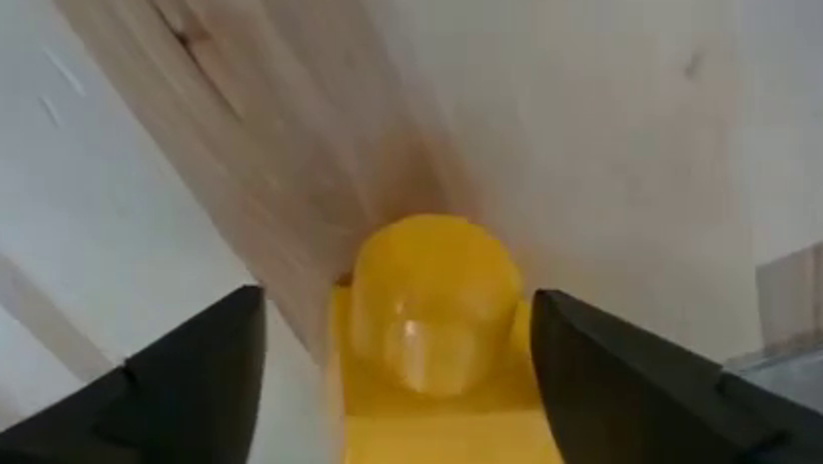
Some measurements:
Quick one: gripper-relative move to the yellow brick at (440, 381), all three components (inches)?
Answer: right: 0.2 in, down: 0.2 in, back: 0.4 in
